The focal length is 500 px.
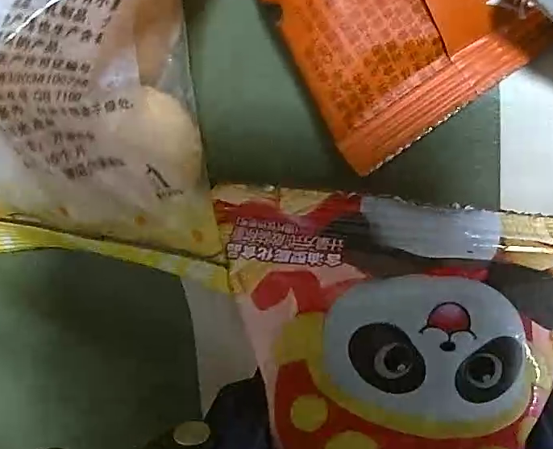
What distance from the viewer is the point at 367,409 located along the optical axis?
79mm

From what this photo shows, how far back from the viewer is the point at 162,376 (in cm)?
12.7

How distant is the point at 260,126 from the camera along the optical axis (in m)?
0.108

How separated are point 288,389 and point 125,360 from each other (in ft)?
0.211

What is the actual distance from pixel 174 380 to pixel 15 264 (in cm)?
6.2

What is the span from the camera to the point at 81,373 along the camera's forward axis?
0.134 meters

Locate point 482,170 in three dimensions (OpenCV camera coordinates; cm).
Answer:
(4.1, -1.1, 9.4)

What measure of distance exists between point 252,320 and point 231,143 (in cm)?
4.1

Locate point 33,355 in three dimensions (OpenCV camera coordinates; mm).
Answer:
(-78, 40, 139)

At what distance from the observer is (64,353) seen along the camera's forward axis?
13.5 cm

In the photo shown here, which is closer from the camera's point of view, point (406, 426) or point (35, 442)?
point (406, 426)

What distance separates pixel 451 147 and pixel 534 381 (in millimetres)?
49

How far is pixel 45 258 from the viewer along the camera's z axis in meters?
0.136

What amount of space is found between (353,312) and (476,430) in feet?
0.095

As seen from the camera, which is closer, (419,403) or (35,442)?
(419,403)

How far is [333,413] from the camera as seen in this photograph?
81 millimetres

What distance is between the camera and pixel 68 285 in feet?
0.440

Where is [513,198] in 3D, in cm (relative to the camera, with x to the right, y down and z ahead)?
(4.8, -0.5, 9.3)

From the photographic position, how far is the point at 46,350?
137 millimetres

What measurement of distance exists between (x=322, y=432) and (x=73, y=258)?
0.087 metres
